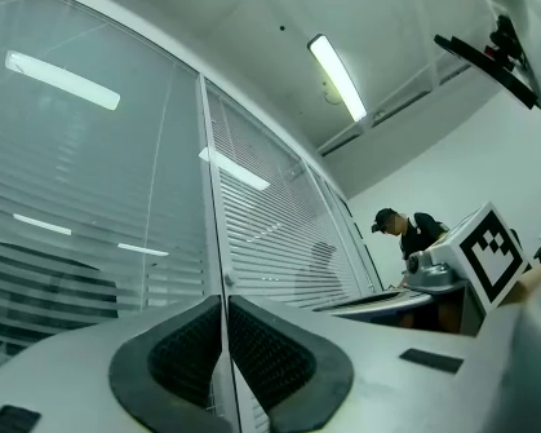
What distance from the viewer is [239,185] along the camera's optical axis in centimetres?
68.6

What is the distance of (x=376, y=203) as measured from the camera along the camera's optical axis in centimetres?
272.8

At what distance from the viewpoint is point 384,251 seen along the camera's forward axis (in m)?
2.371

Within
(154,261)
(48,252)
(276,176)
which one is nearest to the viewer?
(48,252)

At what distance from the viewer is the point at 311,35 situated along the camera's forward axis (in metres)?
1.903

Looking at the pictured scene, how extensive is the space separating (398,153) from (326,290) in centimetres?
305.2

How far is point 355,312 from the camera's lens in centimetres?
15.9

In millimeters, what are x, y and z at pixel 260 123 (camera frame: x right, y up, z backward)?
(-54, 658, -1301)

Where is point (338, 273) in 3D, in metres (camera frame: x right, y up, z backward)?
(0.367, -0.299, -1.033)

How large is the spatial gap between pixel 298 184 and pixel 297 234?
1.763 feet

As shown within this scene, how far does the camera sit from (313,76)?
2382mm

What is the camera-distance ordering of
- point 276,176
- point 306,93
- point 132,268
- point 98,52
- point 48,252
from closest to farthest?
point 48,252 < point 132,268 < point 98,52 < point 276,176 < point 306,93

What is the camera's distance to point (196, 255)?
401mm

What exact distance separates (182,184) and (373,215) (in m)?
2.754

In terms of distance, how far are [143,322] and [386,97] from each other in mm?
4004

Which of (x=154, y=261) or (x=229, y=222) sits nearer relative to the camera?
(x=154, y=261)

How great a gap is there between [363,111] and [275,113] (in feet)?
3.315

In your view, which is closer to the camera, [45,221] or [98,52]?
[45,221]

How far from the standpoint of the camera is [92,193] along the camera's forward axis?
25.3 centimetres

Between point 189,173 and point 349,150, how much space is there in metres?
3.541

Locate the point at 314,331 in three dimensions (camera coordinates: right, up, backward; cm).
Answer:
(1.9, -4.5, -7.4)

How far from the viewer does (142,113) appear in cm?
44.3

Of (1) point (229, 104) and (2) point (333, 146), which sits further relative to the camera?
(2) point (333, 146)
